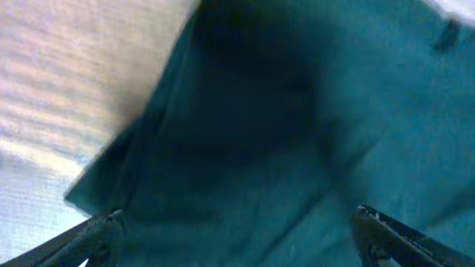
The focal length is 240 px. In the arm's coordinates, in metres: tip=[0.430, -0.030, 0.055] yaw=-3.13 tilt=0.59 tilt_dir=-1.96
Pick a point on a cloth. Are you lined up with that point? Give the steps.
Cloth: at (306, 122)
Where the gripper would land: (212, 192)
Error right in the picture ≈ 0.069 m
Error up in the picture ≈ 0.049 m
Picture right, in the arm's axes = (cos(yaw), sin(yaw)) = (cos(-3.13), sin(-3.13)) = (-1.000, -0.012)
Picture up, in the arm's axes = (-sin(yaw), cos(yaw)) = (0.012, -1.000)
Move = error right × picture right + error up × picture up = 0.069 × (-1.000, -0.012) + 0.049 × (0.012, -1.000) = (-0.068, -0.050) m
Goal = tip + move = (0.430, -0.030) + (-0.068, -0.050) = (0.362, -0.080) m
Distance to move = √((-0.068)² + (-0.050)²) = 0.084 m
Lined up (within 0.02 m)? 0.084 ≥ 0.02, so no
